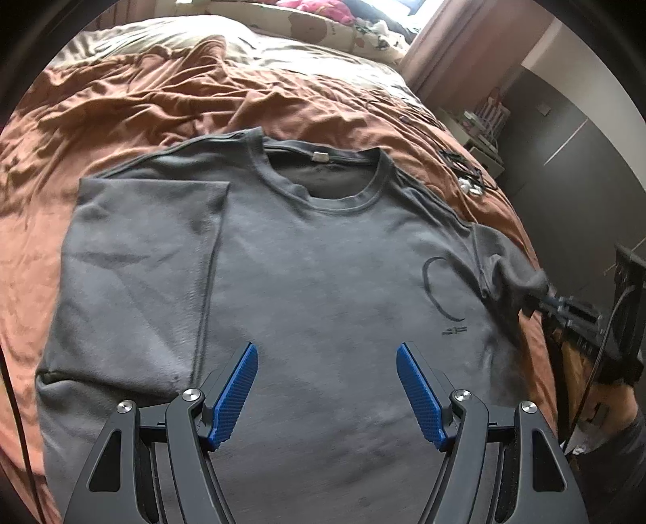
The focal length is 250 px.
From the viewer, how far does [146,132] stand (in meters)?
0.217

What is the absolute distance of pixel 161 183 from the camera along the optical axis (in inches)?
7.96

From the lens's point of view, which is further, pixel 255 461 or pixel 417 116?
pixel 417 116

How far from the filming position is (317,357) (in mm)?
189

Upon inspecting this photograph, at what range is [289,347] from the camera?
7.27 inches

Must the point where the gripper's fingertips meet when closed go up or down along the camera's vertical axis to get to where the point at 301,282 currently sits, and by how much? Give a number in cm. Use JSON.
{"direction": "up", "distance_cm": 3.2}

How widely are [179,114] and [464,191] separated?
498 millimetres

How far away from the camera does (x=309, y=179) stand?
0.930ft

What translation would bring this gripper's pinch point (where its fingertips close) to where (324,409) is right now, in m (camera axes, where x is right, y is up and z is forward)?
(0.000, -0.062, 0.037)

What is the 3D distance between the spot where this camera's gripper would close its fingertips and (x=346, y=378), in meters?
0.074

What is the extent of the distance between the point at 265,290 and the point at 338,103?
0.400 m

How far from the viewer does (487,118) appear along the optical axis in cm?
102.2

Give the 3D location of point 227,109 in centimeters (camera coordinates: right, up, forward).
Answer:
(-13.0, 22.7, 25.7)

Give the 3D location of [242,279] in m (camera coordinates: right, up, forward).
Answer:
(-0.067, 0.000, 0.197)

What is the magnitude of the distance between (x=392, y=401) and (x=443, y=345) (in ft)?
0.307

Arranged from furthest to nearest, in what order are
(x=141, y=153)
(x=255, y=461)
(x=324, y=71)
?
(x=324, y=71) → (x=141, y=153) → (x=255, y=461)

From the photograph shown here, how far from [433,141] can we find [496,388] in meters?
0.521

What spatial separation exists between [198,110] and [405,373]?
369 millimetres

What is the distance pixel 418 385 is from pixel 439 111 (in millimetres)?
1543

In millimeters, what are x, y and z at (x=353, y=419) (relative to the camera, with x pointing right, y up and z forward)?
(22, -108, 170)

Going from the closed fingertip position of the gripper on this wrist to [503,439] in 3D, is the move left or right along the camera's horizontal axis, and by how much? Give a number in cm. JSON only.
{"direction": "right", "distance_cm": 6.3}

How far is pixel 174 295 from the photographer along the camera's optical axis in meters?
0.167

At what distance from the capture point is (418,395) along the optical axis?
0.084 m

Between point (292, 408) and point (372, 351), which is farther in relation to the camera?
point (372, 351)

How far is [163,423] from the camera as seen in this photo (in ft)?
0.198

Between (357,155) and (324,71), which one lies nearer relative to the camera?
(357,155)

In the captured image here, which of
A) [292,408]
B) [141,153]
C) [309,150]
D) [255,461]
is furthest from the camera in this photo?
[309,150]
